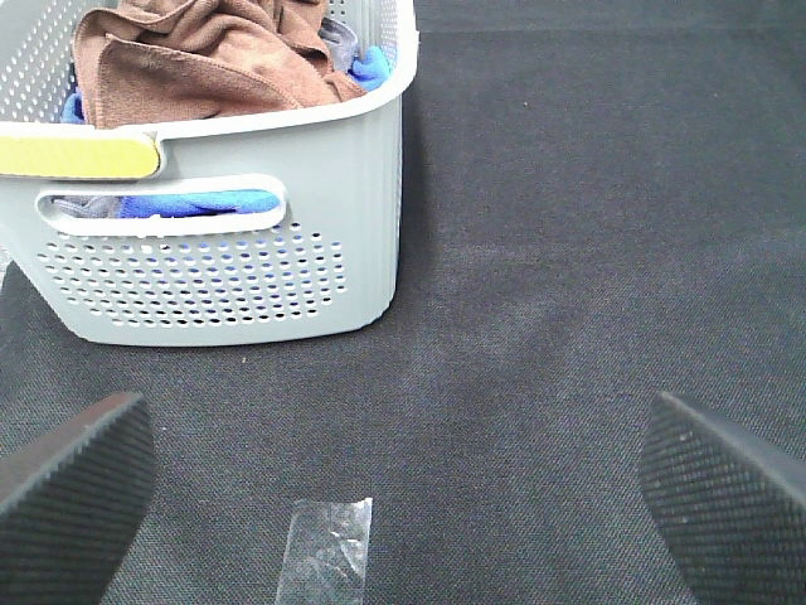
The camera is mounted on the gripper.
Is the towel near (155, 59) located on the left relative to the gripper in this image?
yes

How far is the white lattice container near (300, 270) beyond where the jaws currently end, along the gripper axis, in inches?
9.5 inches

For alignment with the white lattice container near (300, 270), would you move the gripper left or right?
left

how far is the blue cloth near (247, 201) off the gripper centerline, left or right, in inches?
left 3.1 inches

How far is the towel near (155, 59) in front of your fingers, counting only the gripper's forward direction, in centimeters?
34.8 centimeters

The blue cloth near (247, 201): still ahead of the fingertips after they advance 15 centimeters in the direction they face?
yes

